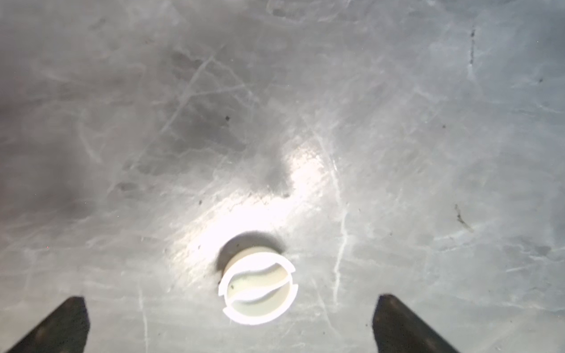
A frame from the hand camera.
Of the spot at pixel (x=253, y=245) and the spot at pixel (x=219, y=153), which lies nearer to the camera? spot at pixel (x=219, y=153)
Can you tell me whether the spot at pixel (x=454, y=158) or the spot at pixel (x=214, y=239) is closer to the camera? spot at pixel (x=214, y=239)
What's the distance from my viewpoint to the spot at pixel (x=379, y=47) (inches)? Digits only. 5
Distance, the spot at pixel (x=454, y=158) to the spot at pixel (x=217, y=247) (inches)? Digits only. 5
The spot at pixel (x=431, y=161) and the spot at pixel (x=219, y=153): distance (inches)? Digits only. 4
